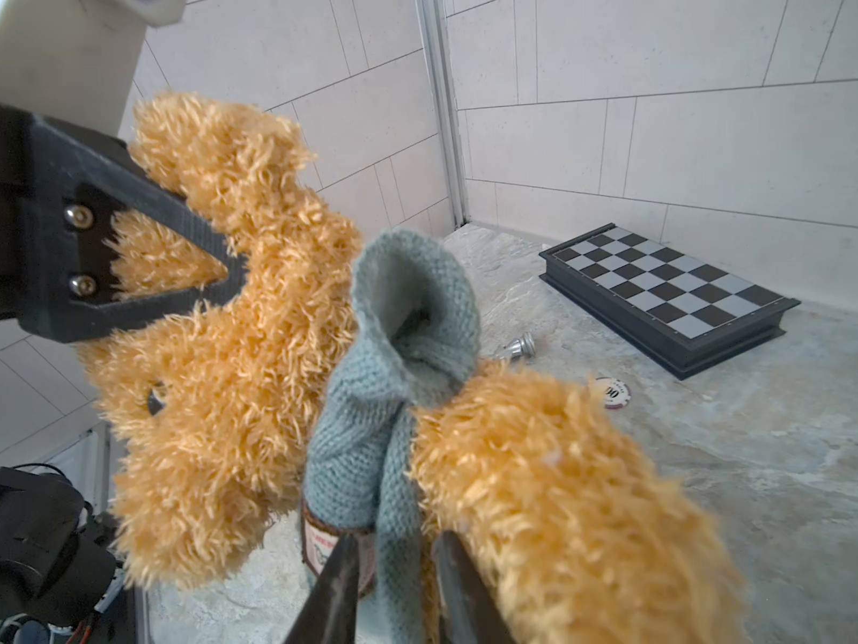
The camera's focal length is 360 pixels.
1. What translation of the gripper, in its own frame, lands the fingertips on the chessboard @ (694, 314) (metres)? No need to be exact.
Right 0.32 metres; down 0.06 metres; forward 0.29 metres.
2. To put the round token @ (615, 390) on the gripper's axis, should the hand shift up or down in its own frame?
Down.
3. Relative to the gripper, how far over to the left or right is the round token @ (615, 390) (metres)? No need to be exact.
Right 0.24 metres.
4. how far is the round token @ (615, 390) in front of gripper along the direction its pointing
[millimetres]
~258 millimetres.
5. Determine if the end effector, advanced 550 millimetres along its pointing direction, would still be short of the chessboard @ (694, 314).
No.
